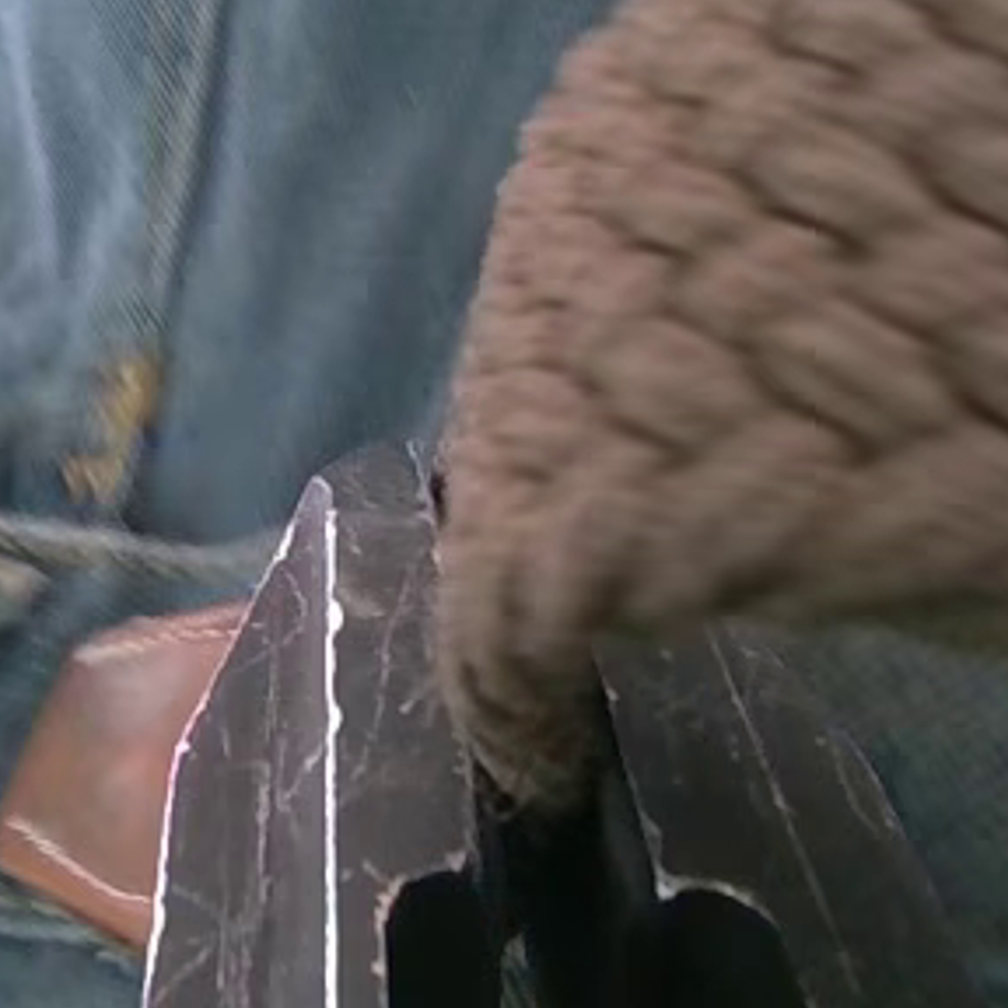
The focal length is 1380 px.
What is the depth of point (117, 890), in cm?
12.6
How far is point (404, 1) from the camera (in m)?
0.15
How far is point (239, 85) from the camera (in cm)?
16.7
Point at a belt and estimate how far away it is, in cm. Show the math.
Pixel: (75, 834)
Endpoints: (62, 907), (146, 621)
Size in the image = √((146 − 62)² + (907 − 621)²) = 298 px
Actual size ≈ 2.8 cm
Distance = focal length × actual size ÷ size in the image = 1380 × 2.8 ÷ 298 = 13.0 cm
